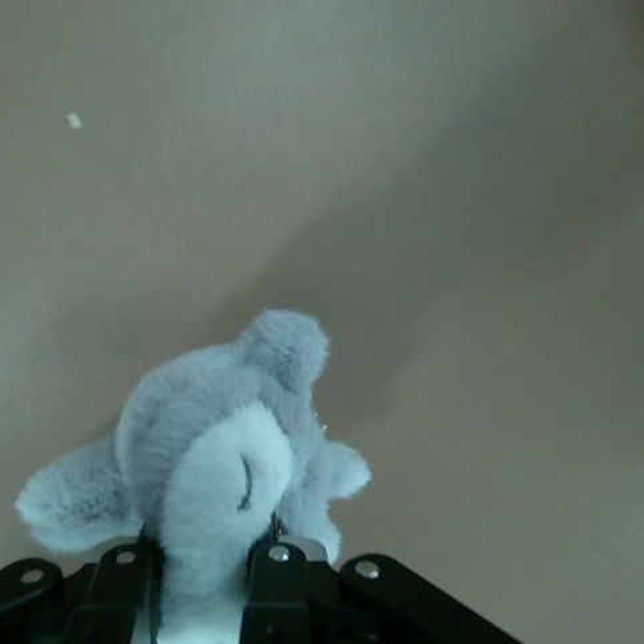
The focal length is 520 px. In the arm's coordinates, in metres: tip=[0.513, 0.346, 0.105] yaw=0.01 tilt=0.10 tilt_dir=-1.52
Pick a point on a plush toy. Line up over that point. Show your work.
Plush toy: pixel (220, 448)
Going straight down, the gripper lands at: (214, 513)
Gap right in the picture ≈ 0.003 m
Gap up in the picture ≈ 0.034 m
Picture right, in the arm's axes = (cos(yaw), sin(yaw)) = (cos(0.01), sin(0.01)) = (1.000, 0.010)
Picture up, in the arm's axes = (-sin(yaw), cos(yaw)) = (-0.010, 1.000)
Move = gap right × picture right + gap up × picture up = 0.003 × (1.000, 0.010) + 0.034 × (-0.010, 1.000) = (0.003, 0.034) m
Goal = tip + move = (0.513, 0.346) + (0.003, 0.034) = (0.516, 0.380) m
Distance to move = √(0.003² + 0.034²) = 0.034 m
Already lined up (within 0.02 m)? 0.034 ≥ 0.02, so no
